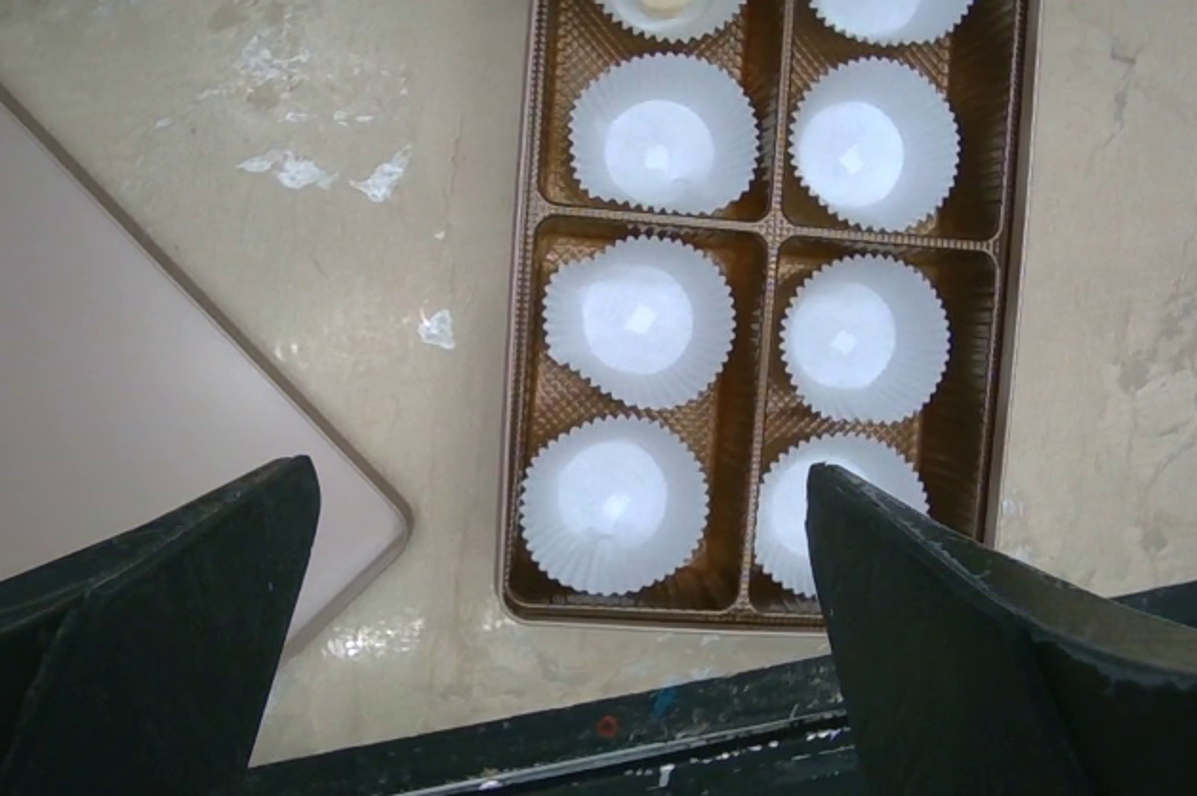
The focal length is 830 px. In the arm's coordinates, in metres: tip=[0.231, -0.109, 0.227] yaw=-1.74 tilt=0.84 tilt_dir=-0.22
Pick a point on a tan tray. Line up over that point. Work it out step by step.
Tan tray: pixel (770, 238)
Spot straight below the gripper: (550, 400)
Error right in the picture ≈ 0.085 m
Error up in the picture ≈ 0.066 m
Picture right, in the arm's axes = (cos(yaw), sin(yaw)) = (cos(-1.74), sin(-1.74)) = (-0.168, -0.986)
Picture up, in the arm's axes = (-sin(yaw), cos(yaw)) = (0.986, -0.168)
Move = error right × picture right + error up × picture up = 0.085 × (-0.168, -0.986) + 0.066 × (0.986, -0.168) = (0.051, -0.095) m
New position = tip + move = (0.231, -0.109) + (0.051, -0.095) = (0.282, -0.204) m
Distance to move = √(0.051² + (-0.095)²) = 0.108 m
Already lined up (within 0.02 m)? 0.108 ≥ 0.02, so no
